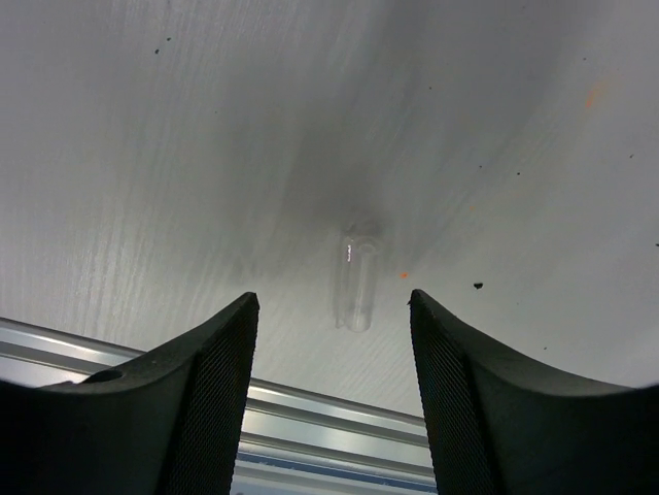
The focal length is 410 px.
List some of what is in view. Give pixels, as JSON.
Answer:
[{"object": "short clear tube", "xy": [356, 285]}]

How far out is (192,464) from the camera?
0.082m

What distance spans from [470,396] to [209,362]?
0.057 m

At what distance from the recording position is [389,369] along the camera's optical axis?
195mm

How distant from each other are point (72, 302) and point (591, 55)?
200mm

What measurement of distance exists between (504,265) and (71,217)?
16.1 cm

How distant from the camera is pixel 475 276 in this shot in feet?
0.536

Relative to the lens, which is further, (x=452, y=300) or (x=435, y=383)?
(x=452, y=300)

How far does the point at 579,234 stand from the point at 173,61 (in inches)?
6.01

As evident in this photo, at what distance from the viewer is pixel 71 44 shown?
10.7cm

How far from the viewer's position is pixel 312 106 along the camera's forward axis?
120 mm

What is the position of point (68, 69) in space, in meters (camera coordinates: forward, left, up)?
(0.110, 0.074, 0.050)

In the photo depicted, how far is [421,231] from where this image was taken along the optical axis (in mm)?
149

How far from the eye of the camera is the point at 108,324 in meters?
0.167

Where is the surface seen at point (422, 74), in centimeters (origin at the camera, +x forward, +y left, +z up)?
(11.7, -2.5, 5.1)

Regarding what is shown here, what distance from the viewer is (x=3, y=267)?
0.148 metres

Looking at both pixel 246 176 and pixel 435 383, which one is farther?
pixel 246 176

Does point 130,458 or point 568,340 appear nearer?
point 130,458
